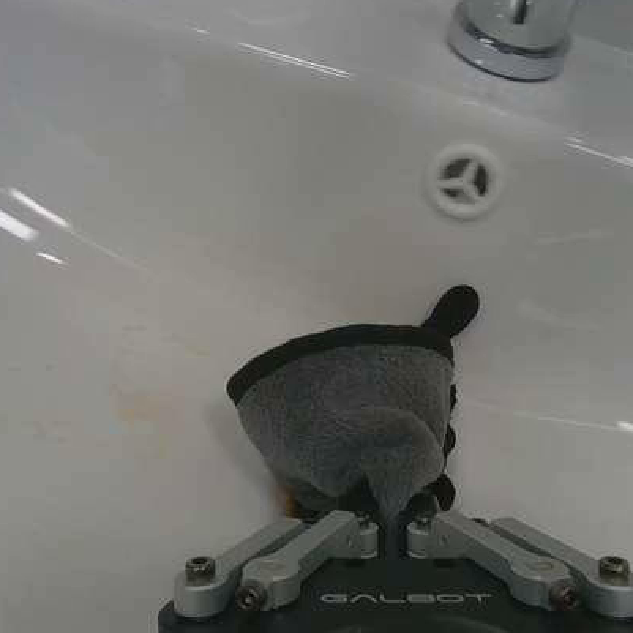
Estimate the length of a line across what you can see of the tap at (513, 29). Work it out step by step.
Physical span: about 4.6 cm
Endpoints: (449, 29), (570, 29)
Span in the image = 570 - 449 = 121 px
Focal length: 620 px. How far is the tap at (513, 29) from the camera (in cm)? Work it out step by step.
Distance = focal length * physical span / span in the image = 620 * 4.6 / 121 = 23.6 cm
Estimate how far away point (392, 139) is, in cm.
22.3
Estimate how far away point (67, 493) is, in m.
0.224
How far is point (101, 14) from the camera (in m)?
0.220
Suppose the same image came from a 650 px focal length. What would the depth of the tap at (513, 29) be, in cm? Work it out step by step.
Distance = focal length * physical span / span in the image = 650 * 4.6 / 121 = 24.7 cm
